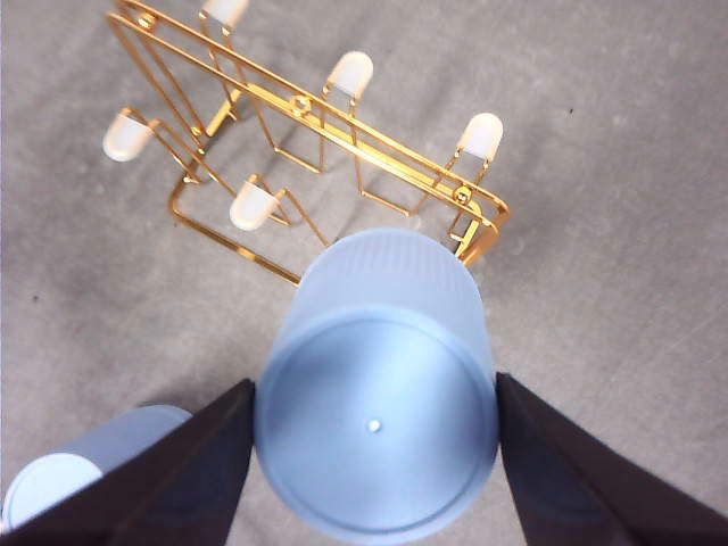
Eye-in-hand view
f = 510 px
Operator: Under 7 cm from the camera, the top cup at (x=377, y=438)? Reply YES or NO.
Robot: NO.
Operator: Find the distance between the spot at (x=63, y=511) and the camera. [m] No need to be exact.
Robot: 0.07 m.
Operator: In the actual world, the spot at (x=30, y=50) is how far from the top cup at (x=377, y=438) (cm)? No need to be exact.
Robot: 49 cm.
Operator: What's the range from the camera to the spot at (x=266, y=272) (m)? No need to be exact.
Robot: 0.41 m.
